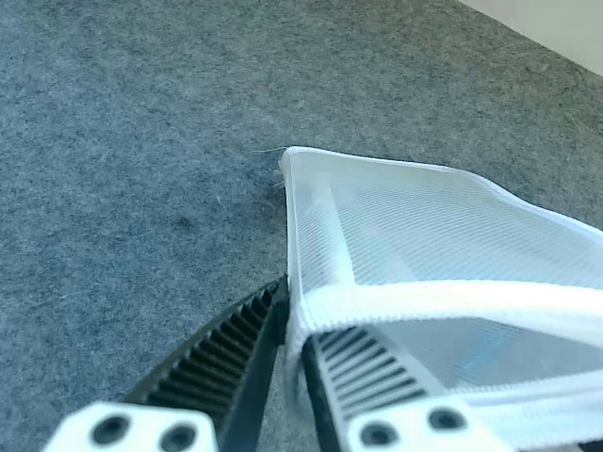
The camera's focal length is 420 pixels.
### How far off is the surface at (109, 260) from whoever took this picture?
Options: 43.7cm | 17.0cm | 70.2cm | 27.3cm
27.3cm

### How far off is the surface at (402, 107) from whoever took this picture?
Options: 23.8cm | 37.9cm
37.9cm

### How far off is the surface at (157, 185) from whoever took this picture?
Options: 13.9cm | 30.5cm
30.5cm

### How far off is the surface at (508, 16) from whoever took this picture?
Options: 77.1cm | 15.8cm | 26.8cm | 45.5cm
45.5cm

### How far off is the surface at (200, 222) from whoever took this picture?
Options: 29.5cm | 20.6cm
29.5cm

